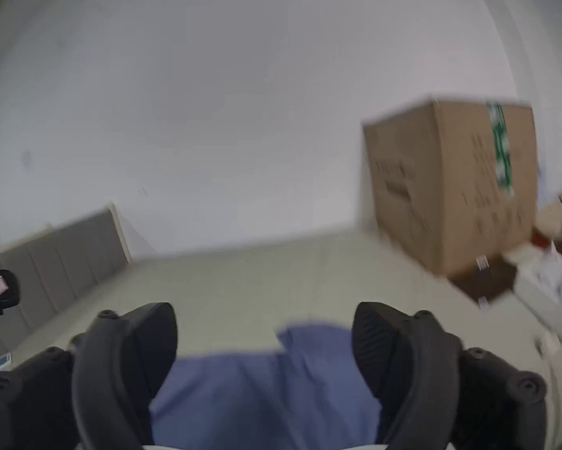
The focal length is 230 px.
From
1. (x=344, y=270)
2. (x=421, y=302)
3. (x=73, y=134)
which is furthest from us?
(x=73, y=134)

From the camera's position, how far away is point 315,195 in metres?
1.13

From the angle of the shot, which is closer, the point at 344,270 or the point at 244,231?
the point at 344,270

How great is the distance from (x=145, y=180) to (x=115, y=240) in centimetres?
43.1

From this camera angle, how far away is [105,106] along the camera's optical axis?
975 mm

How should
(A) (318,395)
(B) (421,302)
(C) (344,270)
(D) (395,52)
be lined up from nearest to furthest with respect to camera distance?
1. (A) (318,395)
2. (B) (421,302)
3. (C) (344,270)
4. (D) (395,52)

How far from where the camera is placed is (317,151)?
1.07m

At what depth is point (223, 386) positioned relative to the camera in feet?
1.24

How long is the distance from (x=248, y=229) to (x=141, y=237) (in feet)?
2.27

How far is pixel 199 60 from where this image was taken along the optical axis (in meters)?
0.92

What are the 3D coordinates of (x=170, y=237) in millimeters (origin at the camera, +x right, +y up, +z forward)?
(-651, -84, 1218)

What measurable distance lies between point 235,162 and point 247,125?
195 mm

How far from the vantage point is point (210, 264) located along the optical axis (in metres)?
1.01

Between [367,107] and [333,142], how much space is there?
10.40 inches

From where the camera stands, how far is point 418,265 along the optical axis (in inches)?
26.29

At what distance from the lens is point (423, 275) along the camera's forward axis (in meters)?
0.61

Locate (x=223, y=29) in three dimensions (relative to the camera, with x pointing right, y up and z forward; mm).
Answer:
(-282, 1028, 859)

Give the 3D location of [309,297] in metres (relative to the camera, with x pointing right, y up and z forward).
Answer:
(0.086, -0.215, 0.647)

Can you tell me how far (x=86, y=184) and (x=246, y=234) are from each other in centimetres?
118.4

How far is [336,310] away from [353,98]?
975mm

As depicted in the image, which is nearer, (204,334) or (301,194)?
(204,334)

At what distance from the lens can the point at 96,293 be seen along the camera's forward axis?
81.3cm
